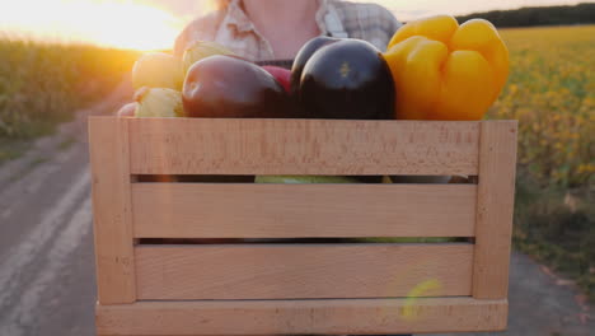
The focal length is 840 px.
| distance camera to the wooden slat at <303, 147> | 64.6cm. |
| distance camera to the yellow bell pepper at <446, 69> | 68.4cm. |
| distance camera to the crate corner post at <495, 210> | 66.9cm. |
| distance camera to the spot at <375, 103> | 67.8cm. |
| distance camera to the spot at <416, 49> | 69.0cm. |
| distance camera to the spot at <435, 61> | 68.1cm. |
